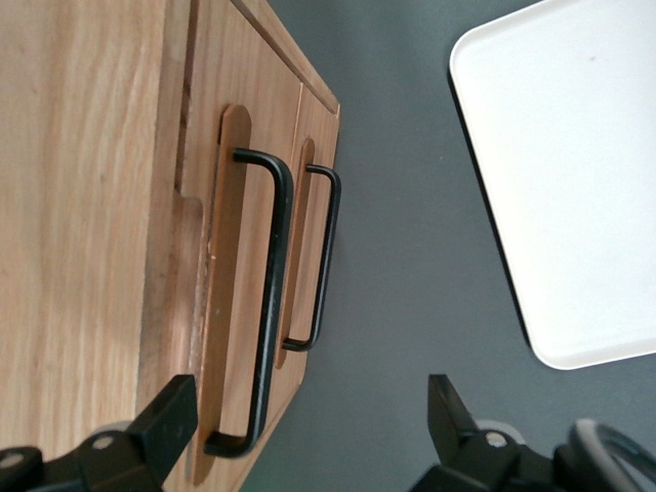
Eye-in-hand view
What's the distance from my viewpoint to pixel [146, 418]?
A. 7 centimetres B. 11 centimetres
B
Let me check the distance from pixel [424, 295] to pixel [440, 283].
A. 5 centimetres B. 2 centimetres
B
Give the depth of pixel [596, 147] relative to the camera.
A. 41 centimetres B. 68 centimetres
A
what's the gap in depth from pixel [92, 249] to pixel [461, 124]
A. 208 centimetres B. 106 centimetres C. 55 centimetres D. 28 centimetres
D
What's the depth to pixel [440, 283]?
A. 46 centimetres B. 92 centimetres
A
